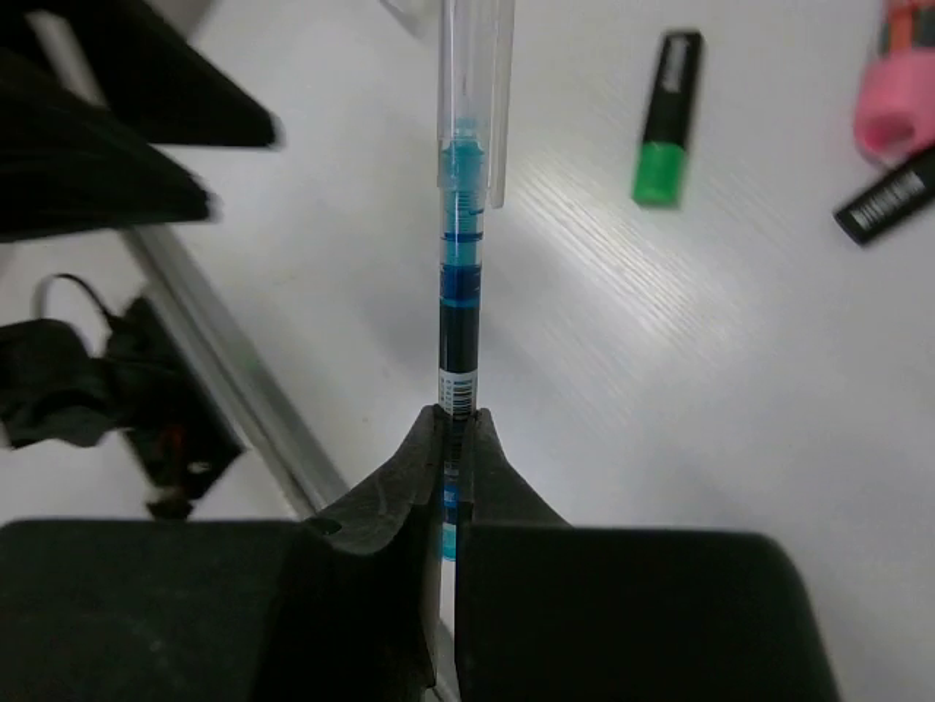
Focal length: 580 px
Q1. The green-ended highlighter at (663, 154) is how far from the camera, in metres?
A1. 0.337 m

Q2. How far does the blue pen at (475, 54) lie from the point of view of this shot, in metres?
A2. 0.107 m

Q3. For a two-finger grasp, how wide is the green-ended highlighter at (663, 154), in metres?
A3. 0.026 m

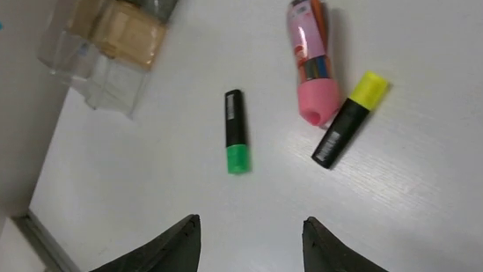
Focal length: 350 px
Q4. The yellow-ended highlighter at (368, 93) is how far from the camera, in metres?
A4. 0.337 m

Q5. How far does the green-ended highlighter at (235, 118) lie from the point of view of this shot, in metres?
A5. 0.423 m

Q6. For a two-finger grasp, how wide is the yellow-ended highlighter at (368, 93), in metres?
A6. 0.026 m

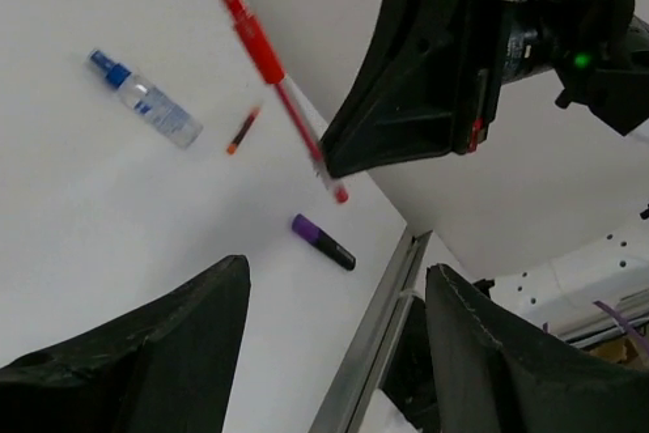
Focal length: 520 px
Q7. The blue-capped bottle at (138, 92) is how far from the camera, in metres?
A7. 0.532 m

Q8. How far does the purple-ended highlighter at (304, 228) lie from the point of view of this shot, in metres?
A8. 0.639 m

Q9. For a two-finger grasp, how wide is the blue-capped bottle at (138, 92), in metres?
A9. 0.033 m

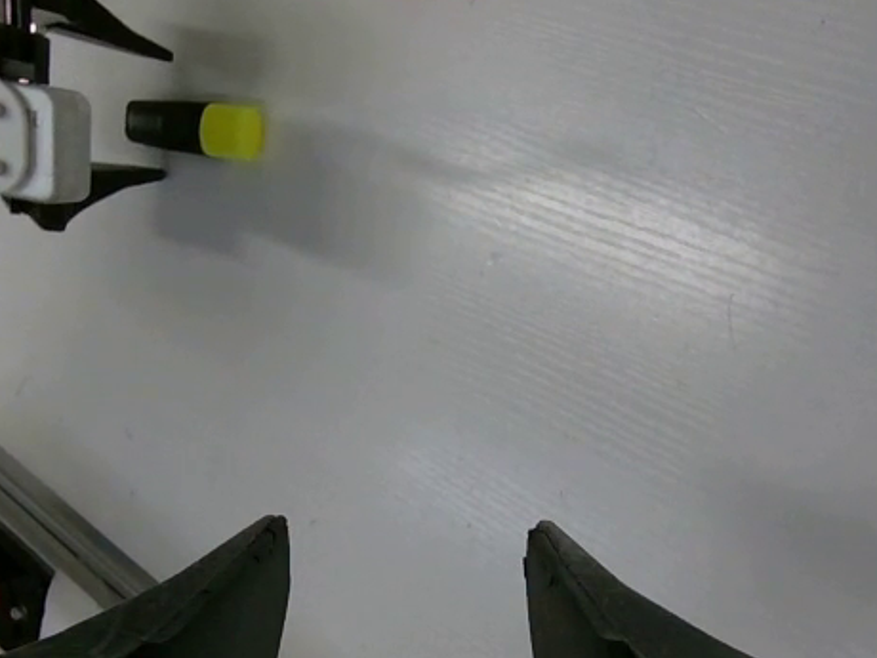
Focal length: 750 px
Q10. The yellow highlighter at (224, 130) is how far from the camera, in metres?
A10. 0.383 m

Q11. For a two-finger grasp, how wide is the yellow highlighter at (224, 130), in metres?
A11. 0.026 m

